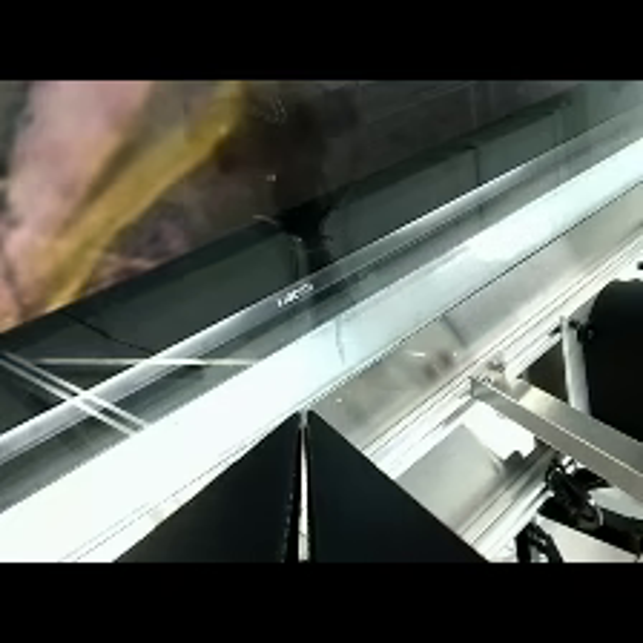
Where along the depth axis is the spot at pixel [81, 271], counting from the camera?
Answer: about 12.0 inches
depth from camera for the spot at pixel [403, 386]
Answer: about 17.8 inches
Work out how far the spot at pixel [549, 233] is from the camera's viewpoint.
Answer: about 21.2 inches
Is the spot at pixel [271, 411] nearer to the point the photo was taken from than the spot at pixel [99, 498]? Reply YES or NO.
Answer: NO
